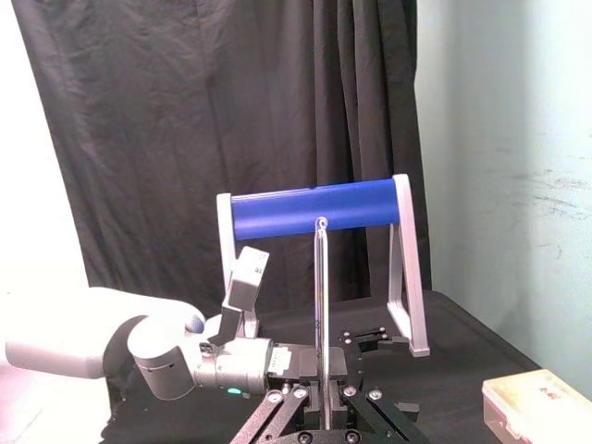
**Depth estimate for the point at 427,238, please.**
95.6 cm

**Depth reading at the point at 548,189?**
79.2 cm

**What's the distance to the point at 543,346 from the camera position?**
88.1 cm

